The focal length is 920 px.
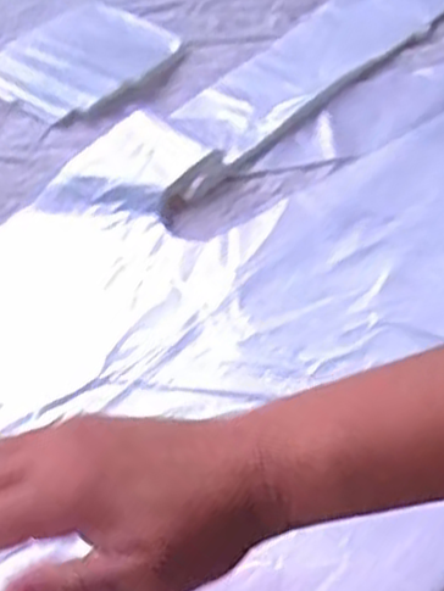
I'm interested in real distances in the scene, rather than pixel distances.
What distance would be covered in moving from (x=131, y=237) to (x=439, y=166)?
0.605 feet

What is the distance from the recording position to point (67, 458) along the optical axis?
0.312m

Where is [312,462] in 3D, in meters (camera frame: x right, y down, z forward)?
(0.031, 0.057, 0.311)

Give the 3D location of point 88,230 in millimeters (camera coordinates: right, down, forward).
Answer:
(-76, -36, 521)

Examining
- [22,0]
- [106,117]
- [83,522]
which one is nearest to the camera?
[83,522]

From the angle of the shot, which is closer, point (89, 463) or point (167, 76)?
point (89, 463)

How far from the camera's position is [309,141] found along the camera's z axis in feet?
1.877

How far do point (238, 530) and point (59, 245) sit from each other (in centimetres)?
25.1

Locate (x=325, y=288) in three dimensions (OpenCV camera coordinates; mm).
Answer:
(54, -3, 497)

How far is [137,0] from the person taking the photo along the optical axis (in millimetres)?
675

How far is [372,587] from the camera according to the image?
0.391 metres

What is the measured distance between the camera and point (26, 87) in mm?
602

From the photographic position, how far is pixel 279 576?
391 millimetres

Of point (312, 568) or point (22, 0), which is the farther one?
point (22, 0)

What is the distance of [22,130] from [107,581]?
36.1cm

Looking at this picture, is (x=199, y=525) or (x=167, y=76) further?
(x=167, y=76)

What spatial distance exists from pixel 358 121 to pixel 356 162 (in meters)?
0.036

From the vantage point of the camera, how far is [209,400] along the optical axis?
45.0 cm

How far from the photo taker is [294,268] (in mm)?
507

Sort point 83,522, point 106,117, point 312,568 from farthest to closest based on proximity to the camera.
1. point 106,117
2. point 312,568
3. point 83,522

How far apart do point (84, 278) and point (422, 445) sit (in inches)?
9.53

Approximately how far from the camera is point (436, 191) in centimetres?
54.3

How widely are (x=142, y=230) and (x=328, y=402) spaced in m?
0.224
